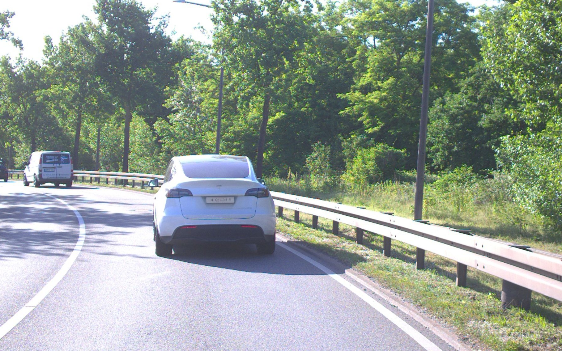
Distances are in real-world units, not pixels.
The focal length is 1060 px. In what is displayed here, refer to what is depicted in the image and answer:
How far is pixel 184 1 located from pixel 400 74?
513 inches

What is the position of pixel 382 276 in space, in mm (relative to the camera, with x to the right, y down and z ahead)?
(1244, 1240, 13019)

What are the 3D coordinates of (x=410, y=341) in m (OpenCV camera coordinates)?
(1.09, 1.38, 8.86)

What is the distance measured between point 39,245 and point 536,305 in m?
11.3

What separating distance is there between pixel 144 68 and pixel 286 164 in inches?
458

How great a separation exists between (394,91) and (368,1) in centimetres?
650

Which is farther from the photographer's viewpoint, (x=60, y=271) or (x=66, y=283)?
(x=60, y=271)

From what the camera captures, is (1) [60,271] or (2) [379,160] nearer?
(1) [60,271]

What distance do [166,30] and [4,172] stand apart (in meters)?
23.0

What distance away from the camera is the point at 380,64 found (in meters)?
56.6

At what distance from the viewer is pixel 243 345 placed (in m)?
8.69

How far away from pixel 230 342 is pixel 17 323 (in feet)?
7.45

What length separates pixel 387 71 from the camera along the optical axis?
184 ft

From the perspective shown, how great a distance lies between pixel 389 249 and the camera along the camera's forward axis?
17.1 m

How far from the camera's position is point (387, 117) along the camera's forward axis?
55936 mm

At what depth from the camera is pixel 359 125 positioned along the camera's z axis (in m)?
62.1

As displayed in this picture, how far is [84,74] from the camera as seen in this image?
64170 mm

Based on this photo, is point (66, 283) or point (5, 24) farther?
point (5, 24)

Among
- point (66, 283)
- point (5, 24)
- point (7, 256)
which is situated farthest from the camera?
point (5, 24)

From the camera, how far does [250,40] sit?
30402mm

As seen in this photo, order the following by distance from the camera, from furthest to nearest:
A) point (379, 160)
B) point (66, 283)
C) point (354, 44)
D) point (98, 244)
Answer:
point (354, 44)
point (379, 160)
point (98, 244)
point (66, 283)

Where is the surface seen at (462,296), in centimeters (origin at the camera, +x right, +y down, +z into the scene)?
(186, 123, 1087)

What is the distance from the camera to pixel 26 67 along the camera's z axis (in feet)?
257
